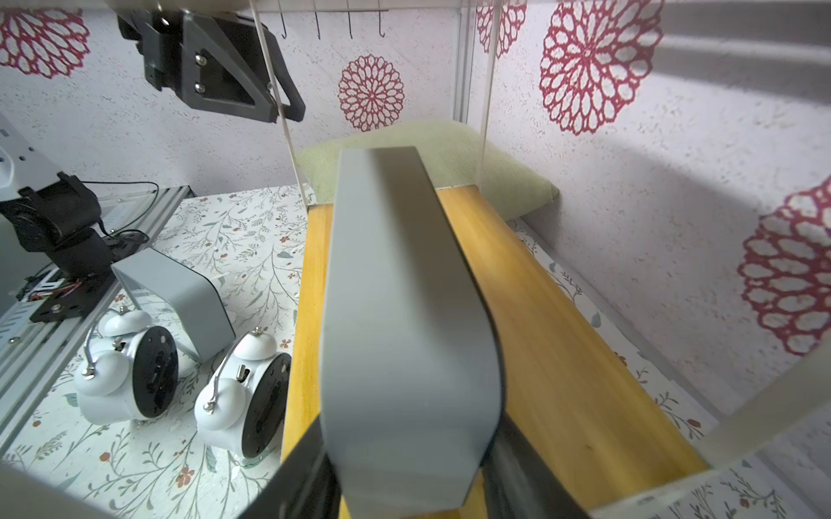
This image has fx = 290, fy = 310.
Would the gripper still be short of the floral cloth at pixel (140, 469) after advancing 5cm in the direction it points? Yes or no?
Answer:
yes
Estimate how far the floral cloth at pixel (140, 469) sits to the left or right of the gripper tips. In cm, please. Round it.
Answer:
27cm to the left to line up with the floral cloth at pixel (140, 469).
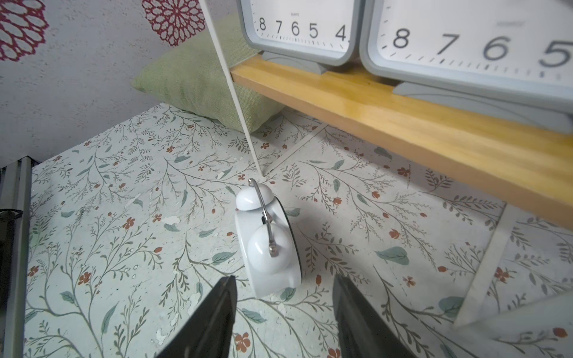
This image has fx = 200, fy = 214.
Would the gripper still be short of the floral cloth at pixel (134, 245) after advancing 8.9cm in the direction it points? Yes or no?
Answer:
yes
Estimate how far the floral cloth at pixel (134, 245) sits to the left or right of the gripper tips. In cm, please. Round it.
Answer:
22cm to the left to line up with the floral cloth at pixel (134, 245).
